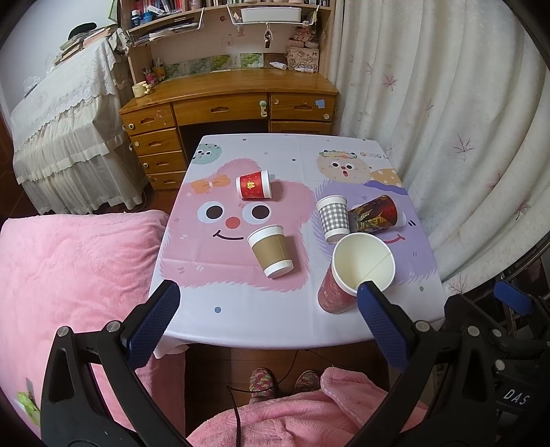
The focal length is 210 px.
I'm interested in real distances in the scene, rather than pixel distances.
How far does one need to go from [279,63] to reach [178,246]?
1.392 meters

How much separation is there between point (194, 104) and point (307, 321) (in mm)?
1096

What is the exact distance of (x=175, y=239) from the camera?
1.550ft

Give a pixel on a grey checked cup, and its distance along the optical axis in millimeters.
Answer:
[332, 218], 436 millimeters

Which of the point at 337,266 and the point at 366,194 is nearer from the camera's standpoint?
the point at 337,266

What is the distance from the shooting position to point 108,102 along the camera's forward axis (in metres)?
0.881

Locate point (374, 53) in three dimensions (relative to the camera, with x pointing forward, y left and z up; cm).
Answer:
(57.7, -41.9, 65.9)

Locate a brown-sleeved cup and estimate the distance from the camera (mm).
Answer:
[270,251], 391 mm

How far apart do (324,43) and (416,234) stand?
1.267m

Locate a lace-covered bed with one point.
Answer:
(65, 131)

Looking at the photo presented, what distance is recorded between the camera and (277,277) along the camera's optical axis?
0.419 meters

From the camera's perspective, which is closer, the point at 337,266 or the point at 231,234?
the point at 337,266

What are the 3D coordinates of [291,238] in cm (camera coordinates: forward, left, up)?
(47.6, -4.8, -4.7)

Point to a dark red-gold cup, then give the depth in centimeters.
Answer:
(373, 213), 43.3 centimeters

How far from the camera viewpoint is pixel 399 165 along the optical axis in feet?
2.031

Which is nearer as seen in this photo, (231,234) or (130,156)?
(231,234)

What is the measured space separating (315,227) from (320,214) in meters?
0.036

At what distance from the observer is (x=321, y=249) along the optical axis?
0.458 meters

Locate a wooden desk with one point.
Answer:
[234,93]

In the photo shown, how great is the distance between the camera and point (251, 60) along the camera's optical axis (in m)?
1.225

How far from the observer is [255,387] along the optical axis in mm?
708

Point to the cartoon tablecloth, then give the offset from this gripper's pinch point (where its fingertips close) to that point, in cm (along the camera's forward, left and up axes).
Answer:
[241,309], offset (24.7, 5.5, -14.3)

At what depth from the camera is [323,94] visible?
943mm
